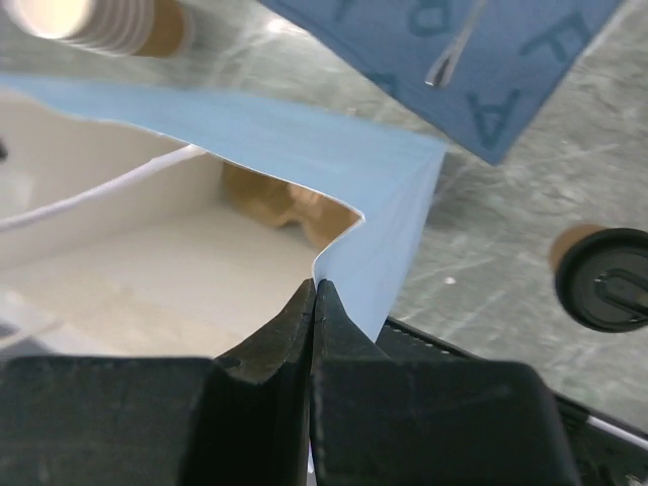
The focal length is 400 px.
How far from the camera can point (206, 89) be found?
47.5 cm

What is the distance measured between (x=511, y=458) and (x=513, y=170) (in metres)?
0.425

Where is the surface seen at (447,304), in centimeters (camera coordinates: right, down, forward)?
(13.4, 7.3, 46.2)

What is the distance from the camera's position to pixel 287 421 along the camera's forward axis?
0.198ft

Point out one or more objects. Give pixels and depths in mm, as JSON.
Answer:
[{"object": "lid", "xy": [605, 292], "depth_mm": 316}]

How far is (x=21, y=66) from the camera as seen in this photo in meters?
0.539

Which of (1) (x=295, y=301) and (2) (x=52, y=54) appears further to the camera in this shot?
(2) (x=52, y=54)

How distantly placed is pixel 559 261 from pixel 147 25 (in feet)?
1.441

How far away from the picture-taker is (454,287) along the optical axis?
1.491ft

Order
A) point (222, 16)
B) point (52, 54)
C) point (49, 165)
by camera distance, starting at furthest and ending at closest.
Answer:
point (52, 54) > point (222, 16) > point (49, 165)

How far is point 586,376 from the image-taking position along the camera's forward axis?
439 mm

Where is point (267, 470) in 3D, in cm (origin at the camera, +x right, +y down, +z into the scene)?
(-1.0, 3.6, 6.2)

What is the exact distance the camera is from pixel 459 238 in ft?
1.440

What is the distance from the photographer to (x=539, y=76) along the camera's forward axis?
14.85 inches

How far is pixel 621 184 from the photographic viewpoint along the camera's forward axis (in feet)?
1.259

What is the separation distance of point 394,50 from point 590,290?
28.9cm

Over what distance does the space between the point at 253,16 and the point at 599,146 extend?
38.4 centimetres

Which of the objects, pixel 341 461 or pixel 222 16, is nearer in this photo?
pixel 341 461
